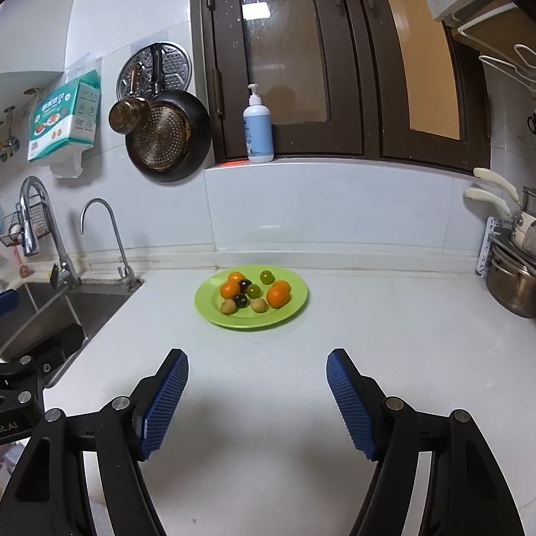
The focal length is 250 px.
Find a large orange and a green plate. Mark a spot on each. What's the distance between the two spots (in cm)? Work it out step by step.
Large orange: pixel (277, 296), depth ≈ 44.7 cm
Green plate: pixel (208, 300), depth ≈ 48.7 cm
Offset across the image ≈ 13.0 cm
Depth offset = 48.7 - 44.7 = 4.0 cm
Distance = sqrt(offset across the image^2 + depth offset^2) = sqrt(13.0^2 + 4.0^2) = 13.6 cm
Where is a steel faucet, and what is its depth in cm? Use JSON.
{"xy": [128, 280], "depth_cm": 58.6}
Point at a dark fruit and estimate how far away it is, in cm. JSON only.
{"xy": [240, 300], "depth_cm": 46.8}
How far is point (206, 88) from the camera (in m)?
0.462
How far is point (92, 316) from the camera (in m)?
0.504
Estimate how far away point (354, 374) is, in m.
0.095
